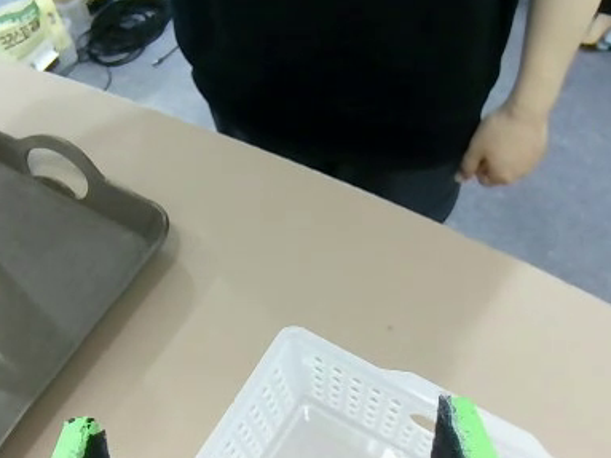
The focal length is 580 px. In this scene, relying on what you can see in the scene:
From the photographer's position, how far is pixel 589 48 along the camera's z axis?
1884 millimetres

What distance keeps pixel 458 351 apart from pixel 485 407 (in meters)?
0.04

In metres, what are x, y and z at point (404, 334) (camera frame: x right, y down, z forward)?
(0.066, 0.069, 0.379)

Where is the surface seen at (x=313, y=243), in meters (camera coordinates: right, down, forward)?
(0.006, 0.010, 0.425)

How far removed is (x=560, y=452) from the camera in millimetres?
324

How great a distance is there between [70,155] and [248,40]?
0.635 ft

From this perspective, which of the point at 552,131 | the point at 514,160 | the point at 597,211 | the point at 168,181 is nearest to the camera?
the point at 168,181

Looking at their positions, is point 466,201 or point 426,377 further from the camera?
point 466,201

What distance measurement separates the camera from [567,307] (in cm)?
38.2

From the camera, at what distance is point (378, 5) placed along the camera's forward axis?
44.8 centimetres

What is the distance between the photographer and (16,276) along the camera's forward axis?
420 mm

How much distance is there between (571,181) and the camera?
5.082 ft

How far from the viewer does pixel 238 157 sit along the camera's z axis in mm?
477

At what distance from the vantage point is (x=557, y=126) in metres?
1.67

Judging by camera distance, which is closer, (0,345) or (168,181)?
(0,345)

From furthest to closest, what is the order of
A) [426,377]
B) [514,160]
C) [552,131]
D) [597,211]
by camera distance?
[552,131] → [597,211] → [514,160] → [426,377]

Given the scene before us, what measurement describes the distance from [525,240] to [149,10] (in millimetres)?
1581

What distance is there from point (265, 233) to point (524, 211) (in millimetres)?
1236

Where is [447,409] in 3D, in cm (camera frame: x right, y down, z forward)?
(3.3, 4.0, 12.6)

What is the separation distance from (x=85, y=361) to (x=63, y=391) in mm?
27

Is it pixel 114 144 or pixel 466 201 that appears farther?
pixel 466 201

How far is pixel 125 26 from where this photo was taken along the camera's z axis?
202.9 cm

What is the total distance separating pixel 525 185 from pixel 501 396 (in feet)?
4.31
